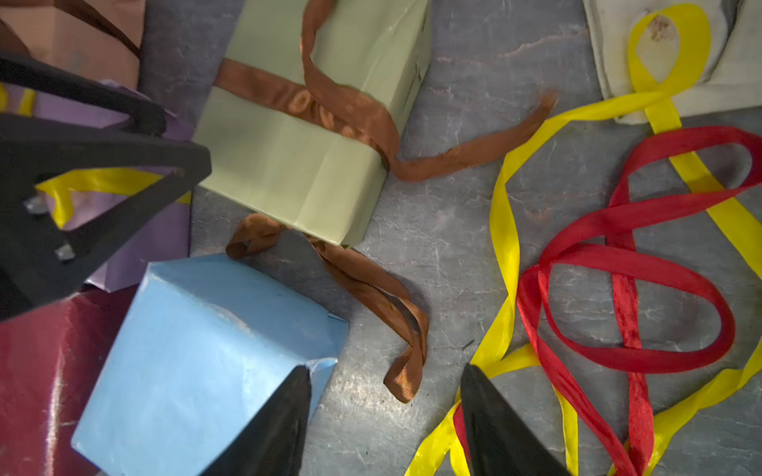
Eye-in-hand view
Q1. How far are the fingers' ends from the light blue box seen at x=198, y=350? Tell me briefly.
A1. My estimate: 14.1 centimeters.

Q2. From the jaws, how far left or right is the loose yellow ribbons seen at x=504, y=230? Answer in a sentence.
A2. It comes to 9.7 centimeters to the right.

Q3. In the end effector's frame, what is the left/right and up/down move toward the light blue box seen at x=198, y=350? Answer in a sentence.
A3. Go 11.8 centimeters to the left and 5.1 centimeters down.

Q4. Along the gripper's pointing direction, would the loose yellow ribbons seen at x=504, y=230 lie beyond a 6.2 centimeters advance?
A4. yes

